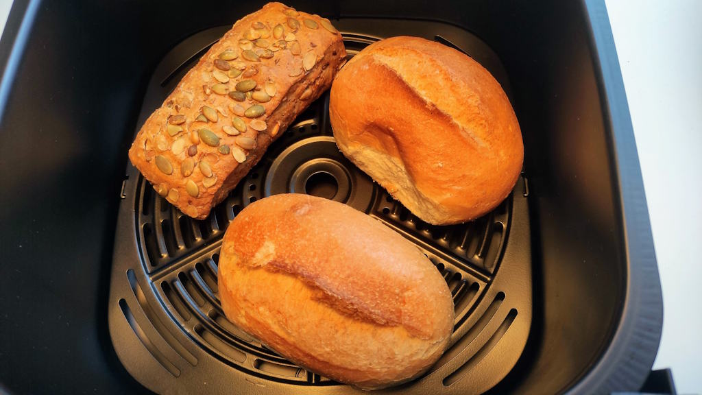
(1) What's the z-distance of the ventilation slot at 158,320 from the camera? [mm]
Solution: 269 millimetres
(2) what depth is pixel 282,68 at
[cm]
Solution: 27.6 centimetres
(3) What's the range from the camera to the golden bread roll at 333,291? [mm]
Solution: 215 millimetres
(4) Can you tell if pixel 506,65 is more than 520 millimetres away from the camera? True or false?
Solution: false
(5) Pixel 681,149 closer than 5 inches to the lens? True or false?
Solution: false
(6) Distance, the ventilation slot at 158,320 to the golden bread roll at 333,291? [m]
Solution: 0.110 metres
